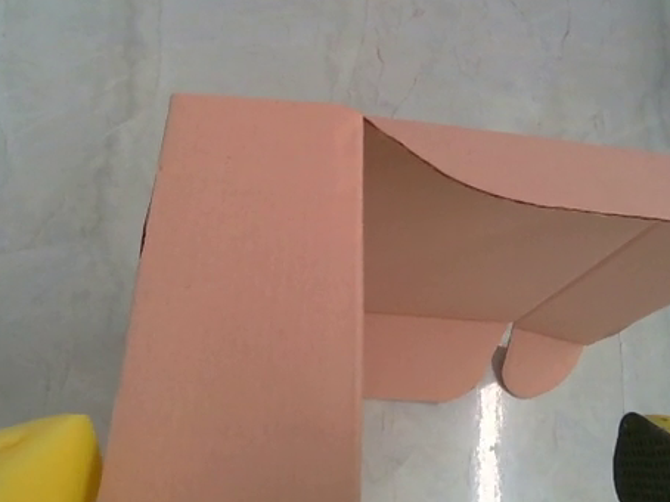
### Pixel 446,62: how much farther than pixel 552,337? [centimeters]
around 6.8 centimeters

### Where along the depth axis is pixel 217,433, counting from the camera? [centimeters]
around 9.2 centimeters

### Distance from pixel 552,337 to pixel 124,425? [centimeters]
around 24.1 centimeters

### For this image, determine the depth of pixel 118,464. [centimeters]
around 8.8 centimeters

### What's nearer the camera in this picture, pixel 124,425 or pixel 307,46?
pixel 124,425

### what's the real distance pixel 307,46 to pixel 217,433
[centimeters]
around 28.2 centimeters

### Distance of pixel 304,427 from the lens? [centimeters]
around 9.5 centimeters

